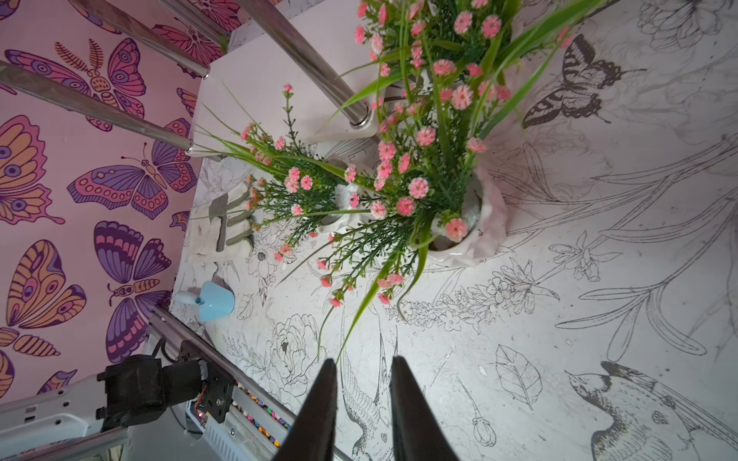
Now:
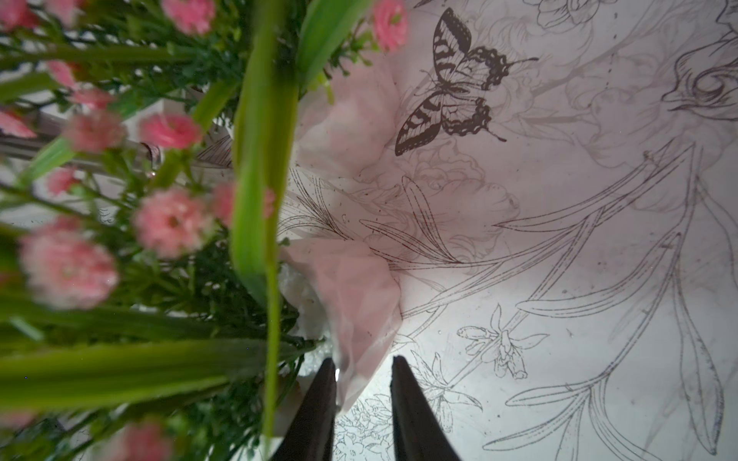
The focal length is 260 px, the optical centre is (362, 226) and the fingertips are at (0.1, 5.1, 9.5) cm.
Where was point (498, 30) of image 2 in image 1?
[617, 49]
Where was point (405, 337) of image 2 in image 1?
[506, 248]
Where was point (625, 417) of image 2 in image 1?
[675, 313]
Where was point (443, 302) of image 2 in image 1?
[541, 226]
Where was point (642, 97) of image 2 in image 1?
[727, 97]
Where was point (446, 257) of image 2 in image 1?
[548, 197]
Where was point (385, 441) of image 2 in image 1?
[478, 316]
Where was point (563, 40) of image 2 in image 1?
[669, 58]
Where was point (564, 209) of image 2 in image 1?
[650, 170]
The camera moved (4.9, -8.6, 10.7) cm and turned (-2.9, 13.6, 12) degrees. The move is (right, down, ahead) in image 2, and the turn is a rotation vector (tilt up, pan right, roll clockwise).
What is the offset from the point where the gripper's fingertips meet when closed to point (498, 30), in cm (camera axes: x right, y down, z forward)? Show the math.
Match in image 1: (617, 49)
Lens distortion: small
Corrected for the turn = (617, 49) rotated by (2.9, -13.6, -12) degrees = (489, 22)
Shift in x = 489 − 498 = -9 px, too small to triangulate
Depth by eye ≈ 15.7 cm
Right of the camera ≈ 8.3 cm
Down from the camera ≈ -11.1 cm
Offset = (right, down, depth) − fingertips = (8.3, -11.1, 15.7) − (0.1, 5.1, 9.5) = (8.2, -16.2, 6.2) cm
Between the fingers? no
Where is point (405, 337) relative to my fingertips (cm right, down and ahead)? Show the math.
Match in image 1: (506, 248)
Lens distortion: small
Corrected for the turn = (506, 248) rotated by (2.9, -13.6, -12) degrees = (434, 212)
Shift in y = 212 − 337 = -125 px
Pixels from centre = 212 − 226 = -14 px
Depth = (focal length × move down − pixels from centre × move ahead) ÷ shift = (260 × (-8.6) − (-14) × 10.7) ÷ (-125) = (-2236 − (-149.8)) ÷ (-125) = -2086.2 ÷ (-125) = 16.7 cm
Right of the camera ≈ 2.8 cm
Down from the camera ≈ 6.7 cm
Offset = (right, down, depth) − fingertips = (2.8, 6.7, 16.7) − (0.1, 5.1, 9.5) = (2.7, 1.6, 7.2) cm
Between the fingers? no
